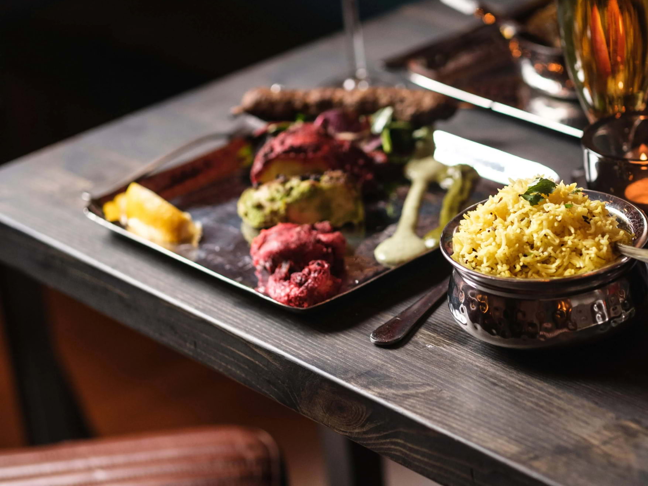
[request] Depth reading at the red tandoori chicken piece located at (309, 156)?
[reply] about 103.3 cm
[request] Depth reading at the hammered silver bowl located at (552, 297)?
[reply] about 81.4 cm
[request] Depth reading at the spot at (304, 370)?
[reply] about 86.0 cm
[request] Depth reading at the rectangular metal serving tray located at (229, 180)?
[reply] about 108.7 cm
